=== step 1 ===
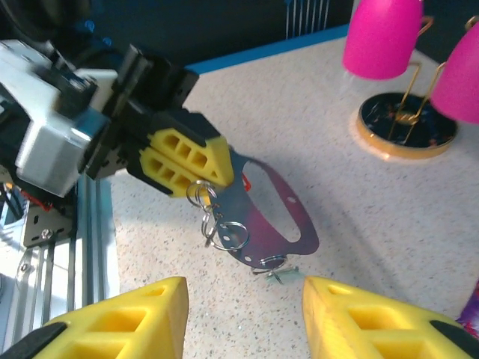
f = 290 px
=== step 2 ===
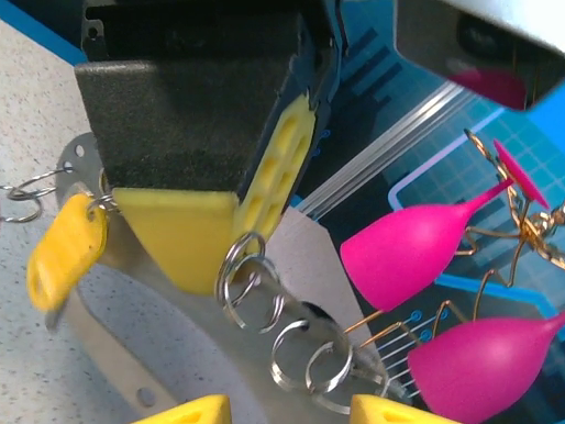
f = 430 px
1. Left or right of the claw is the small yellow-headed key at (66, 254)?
left
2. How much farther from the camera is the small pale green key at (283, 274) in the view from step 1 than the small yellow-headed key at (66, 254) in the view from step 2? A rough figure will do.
233 mm
